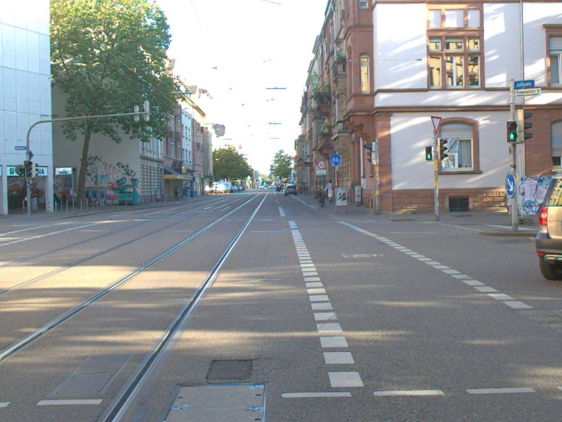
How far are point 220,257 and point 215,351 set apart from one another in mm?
9831

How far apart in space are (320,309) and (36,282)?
608 centimetres

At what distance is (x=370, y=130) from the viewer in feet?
124

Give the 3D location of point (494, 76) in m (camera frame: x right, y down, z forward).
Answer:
(10.28, -6.19, 36.18)

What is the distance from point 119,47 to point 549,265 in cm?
5403

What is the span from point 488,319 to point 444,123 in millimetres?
29004

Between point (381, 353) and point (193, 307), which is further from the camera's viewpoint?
point (193, 307)

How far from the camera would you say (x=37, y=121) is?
182ft

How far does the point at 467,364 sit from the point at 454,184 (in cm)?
3076

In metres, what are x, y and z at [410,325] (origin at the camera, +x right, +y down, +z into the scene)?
(1.39, 1.16, 8.12)

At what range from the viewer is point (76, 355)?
716cm

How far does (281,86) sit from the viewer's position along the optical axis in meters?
61.8

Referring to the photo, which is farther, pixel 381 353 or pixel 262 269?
pixel 262 269

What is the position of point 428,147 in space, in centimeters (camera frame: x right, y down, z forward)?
(607, -250, 3104)

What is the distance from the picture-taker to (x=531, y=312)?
8767 mm

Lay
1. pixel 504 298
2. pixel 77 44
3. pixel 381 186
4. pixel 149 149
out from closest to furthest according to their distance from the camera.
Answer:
1. pixel 504 298
2. pixel 381 186
3. pixel 77 44
4. pixel 149 149

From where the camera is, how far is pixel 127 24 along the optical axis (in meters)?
65.5

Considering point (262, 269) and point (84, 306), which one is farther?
point (262, 269)

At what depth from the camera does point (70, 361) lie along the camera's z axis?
6.99 m

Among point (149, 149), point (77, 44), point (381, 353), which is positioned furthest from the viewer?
point (149, 149)

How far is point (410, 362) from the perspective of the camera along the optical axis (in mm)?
6638

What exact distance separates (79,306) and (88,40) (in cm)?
5928

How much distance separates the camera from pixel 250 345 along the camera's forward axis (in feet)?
24.2
